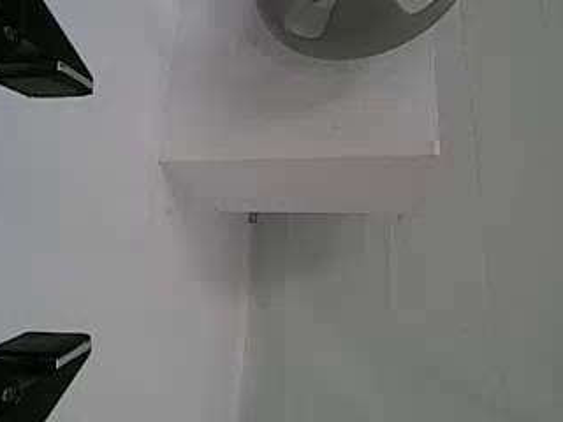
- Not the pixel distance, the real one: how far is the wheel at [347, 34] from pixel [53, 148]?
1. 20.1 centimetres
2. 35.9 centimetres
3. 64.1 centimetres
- 2.
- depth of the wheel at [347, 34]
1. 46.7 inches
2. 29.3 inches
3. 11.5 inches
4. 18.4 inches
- 4.
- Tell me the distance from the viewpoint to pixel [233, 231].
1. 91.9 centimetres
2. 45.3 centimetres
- 1.
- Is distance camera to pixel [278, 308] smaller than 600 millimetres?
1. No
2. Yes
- 1.
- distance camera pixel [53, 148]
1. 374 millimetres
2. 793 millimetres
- 1.
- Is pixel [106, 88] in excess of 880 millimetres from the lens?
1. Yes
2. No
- 2.
